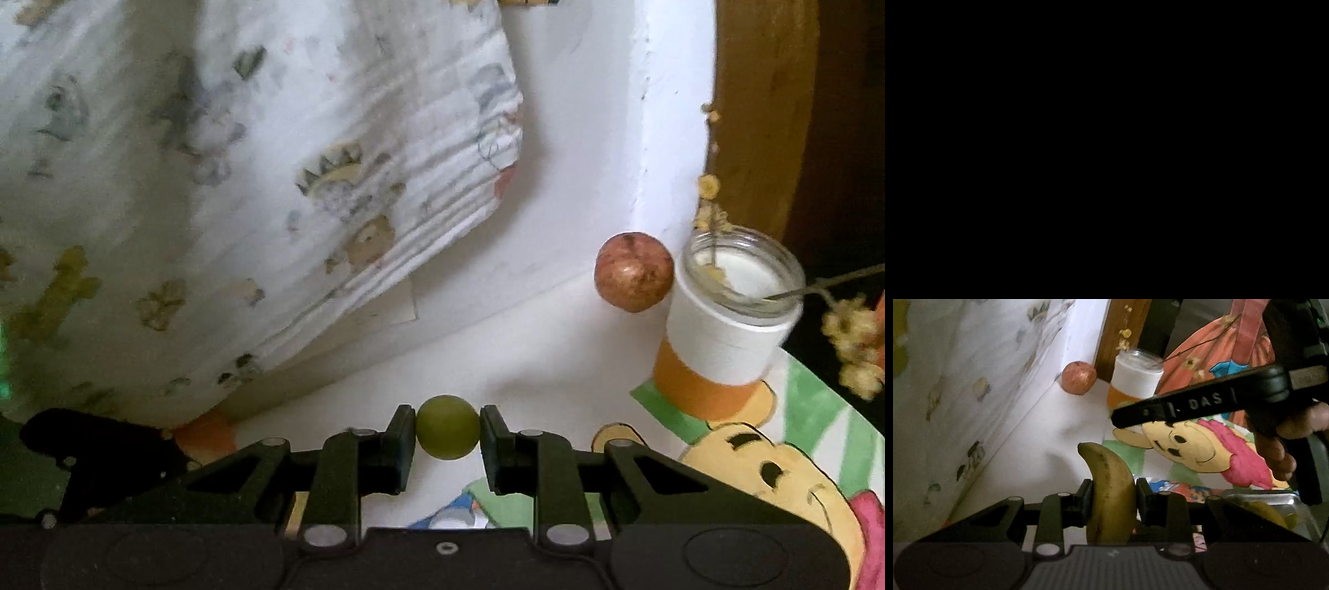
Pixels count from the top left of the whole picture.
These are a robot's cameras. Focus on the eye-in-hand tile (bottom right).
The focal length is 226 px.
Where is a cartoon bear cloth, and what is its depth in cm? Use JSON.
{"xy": [1196, 447], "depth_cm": 37.7}
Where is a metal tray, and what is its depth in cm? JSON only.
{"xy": [1294, 503], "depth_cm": 27.8}
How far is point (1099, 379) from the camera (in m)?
0.484
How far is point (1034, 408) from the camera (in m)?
0.337
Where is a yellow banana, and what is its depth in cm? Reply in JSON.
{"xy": [1112, 489], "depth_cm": 12.7}
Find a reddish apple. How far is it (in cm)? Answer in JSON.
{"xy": [1079, 377], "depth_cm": 39.2}
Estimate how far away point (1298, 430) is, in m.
0.127
